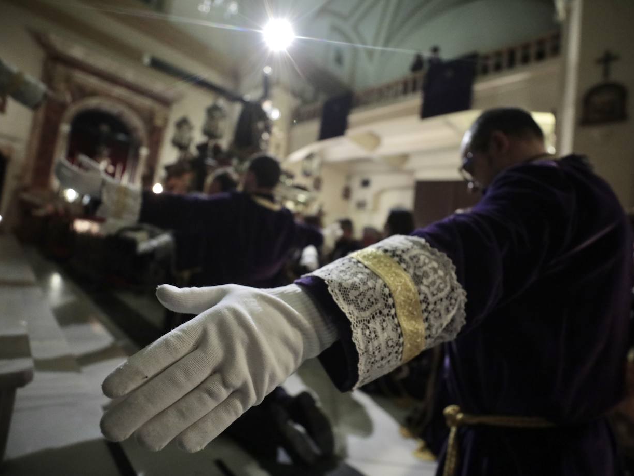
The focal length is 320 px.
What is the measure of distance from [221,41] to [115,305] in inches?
331

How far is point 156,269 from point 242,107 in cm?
226

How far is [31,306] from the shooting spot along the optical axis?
4.86 feet

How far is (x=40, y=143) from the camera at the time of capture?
712 cm

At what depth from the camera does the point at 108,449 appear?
2.52 ft

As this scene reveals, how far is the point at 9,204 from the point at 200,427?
858 centimetres

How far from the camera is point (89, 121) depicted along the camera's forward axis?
843cm

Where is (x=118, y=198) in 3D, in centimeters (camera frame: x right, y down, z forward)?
(-76, -15, 121)

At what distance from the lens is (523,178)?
0.66 meters

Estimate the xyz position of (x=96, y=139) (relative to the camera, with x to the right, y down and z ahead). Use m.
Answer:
(-5.88, -2.62, 8.38)

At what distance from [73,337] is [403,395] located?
2.26 m

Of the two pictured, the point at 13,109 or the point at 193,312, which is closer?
the point at 193,312

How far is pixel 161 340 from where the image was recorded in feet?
1.16

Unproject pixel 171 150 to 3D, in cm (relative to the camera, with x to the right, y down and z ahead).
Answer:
(-425, -255, 921)

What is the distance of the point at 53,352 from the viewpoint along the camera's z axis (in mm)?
1201

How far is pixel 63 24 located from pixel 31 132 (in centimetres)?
249

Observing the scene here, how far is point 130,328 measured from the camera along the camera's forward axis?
1535 millimetres

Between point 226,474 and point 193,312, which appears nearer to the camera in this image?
point 193,312

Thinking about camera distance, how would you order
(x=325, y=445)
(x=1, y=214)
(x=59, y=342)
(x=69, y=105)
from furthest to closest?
(x=69, y=105)
(x=1, y=214)
(x=325, y=445)
(x=59, y=342)

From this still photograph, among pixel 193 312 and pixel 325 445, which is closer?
pixel 193 312

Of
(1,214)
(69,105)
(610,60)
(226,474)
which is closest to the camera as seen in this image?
(226,474)

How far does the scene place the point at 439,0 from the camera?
5.83 feet

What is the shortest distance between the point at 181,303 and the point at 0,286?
1819 millimetres
